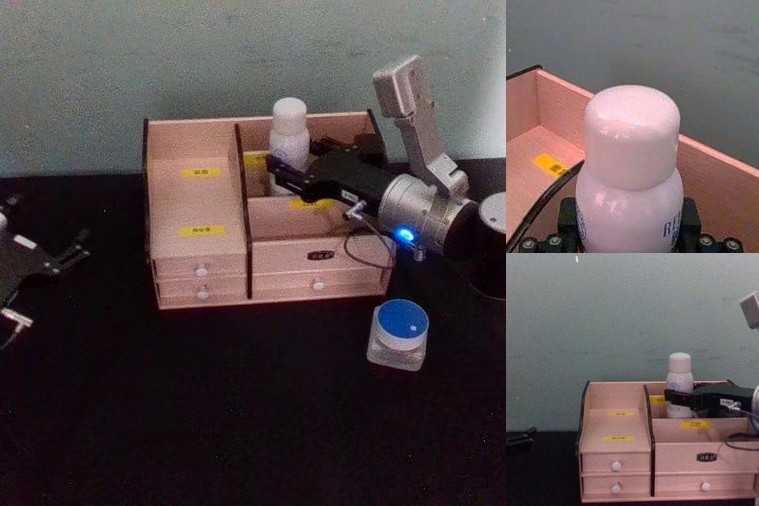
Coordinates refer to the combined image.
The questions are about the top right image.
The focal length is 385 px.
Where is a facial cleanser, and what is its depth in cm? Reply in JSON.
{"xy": [630, 169], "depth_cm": 12.3}
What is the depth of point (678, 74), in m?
0.33
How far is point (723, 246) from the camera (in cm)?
14.0
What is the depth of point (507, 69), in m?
0.52
